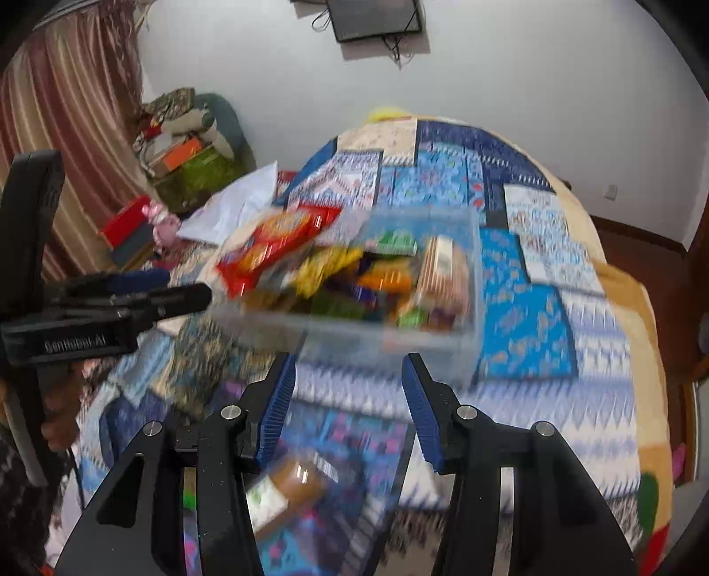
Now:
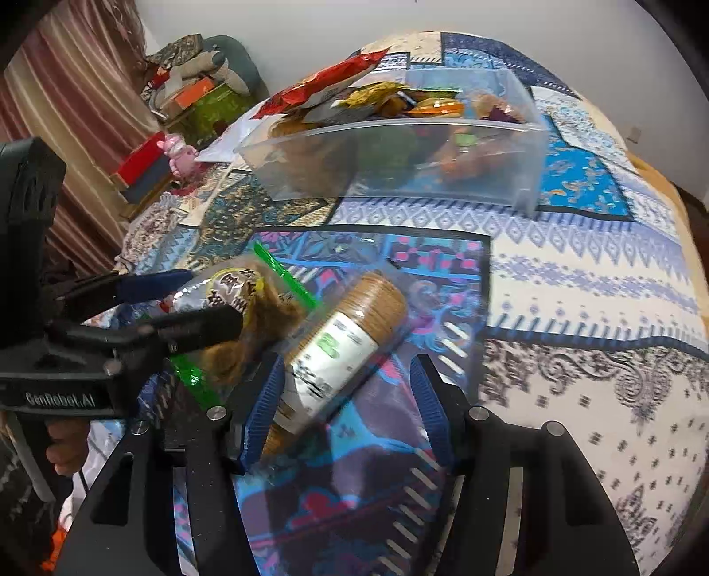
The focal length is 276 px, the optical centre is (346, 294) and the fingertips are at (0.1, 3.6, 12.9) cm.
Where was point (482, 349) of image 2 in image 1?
[391, 519]
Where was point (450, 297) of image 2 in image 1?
[371, 476]
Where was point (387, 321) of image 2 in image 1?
[308, 495]
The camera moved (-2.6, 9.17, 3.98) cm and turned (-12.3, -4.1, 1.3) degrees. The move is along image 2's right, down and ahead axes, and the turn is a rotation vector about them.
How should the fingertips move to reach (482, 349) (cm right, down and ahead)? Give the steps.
In image 1: (391, 519)
Lens distortion: too large to triangulate
Depth by eye ≈ 13.0 cm
Right of the camera ≈ 7.2 cm
Down from the camera ≈ 2.9 cm
Offset = (right, down, depth) − fingertips = (7.2, 2.9, 13.0) − (0.1, 3.6, 12.9) = (7.1, -0.7, 0.1) cm
If I closed now, would that point be between the fingertips? no
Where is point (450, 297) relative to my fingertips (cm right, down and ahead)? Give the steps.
In image 1: (371, 476)
Lens distortion: too large to triangulate
Depth by eye ≈ 15.1 cm
Right of the camera ≈ 6.0 cm
Down from the camera ≈ 0.2 cm
Offset = (right, down, depth) − fingertips = (6.0, 0.2, 15.1) − (0.1, 3.6, 12.9) = (5.9, -3.4, 2.2) cm
If I closed now, would that point be between the fingertips? no
